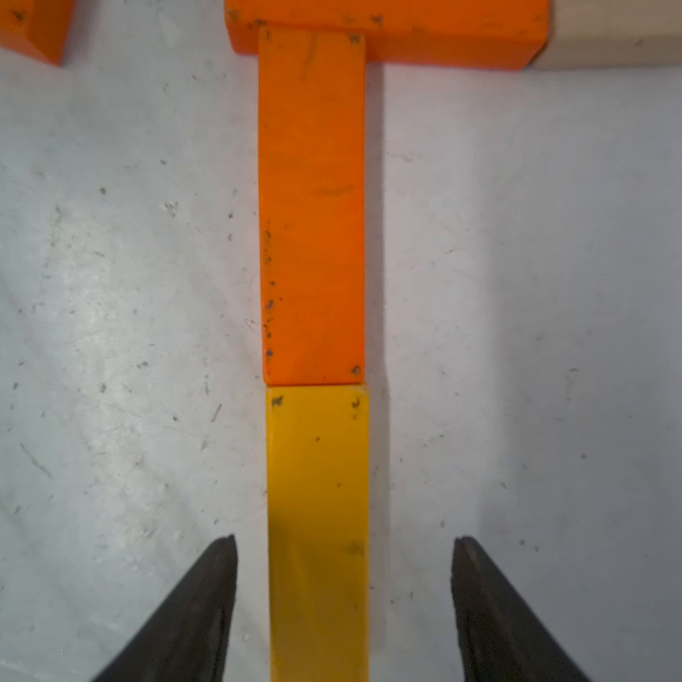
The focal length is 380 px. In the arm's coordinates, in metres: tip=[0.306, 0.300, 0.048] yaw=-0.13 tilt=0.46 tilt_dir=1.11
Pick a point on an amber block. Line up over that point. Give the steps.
Amber block: pixel (318, 519)
Spot straight below the gripper: (336, 529)
Offset right in the image ≈ -0.005 m
Offset up in the image ≈ 0.003 m
Image right, in the arm's axes = (cos(yaw), sin(yaw)) = (cos(-0.13), sin(-0.13)) = (0.992, -0.130)
Image up, in the arm's axes = (-sin(yaw), cos(yaw)) = (0.130, 0.992)
Move = offset right × image right + offset up × image up = -0.005 × (0.992, -0.130) + 0.003 × (0.130, 0.992) = (-0.005, 0.004) m
Goal = tip + move = (0.306, 0.300) + (-0.005, 0.004) = (0.301, 0.304) m
Distance to move = √((-0.005)² + 0.004²) = 0.006 m
Lined up already (within 0.02 m)? 0.006 < 0.02, so yes
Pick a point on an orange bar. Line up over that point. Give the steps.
Orange bar: pixel (314, 201)
Spot straight below the gripper: (336, 529)
Offset right in the image ≈ -0.007 m
Offset up in the image ≈ 0.086 m
Image right, in the arm's axes = (cos(yaw), sin(yaw)) = (cos(-0.13), sin(-0.13)) = (0.992, -0.130)
Image up, in the arm's axes = (-sin(yaw), cos(yaw)) = (0.130, 0.992)
Move = offset right × image right + offset up × image up = -0.007 × (0.992, -0.130) + 0.086 × (0.130, 0.992) = (0.004, 0.086) m
Goal = tip + move = (0.306, 0.300) + (0.004, 0.086) = (0.310, 0.386) m
Distance to move = √(0.004² + 0.086²) = 0.086 m
Lined up already (within 0.02 m)? 0.086 ≥ 0.02, so no
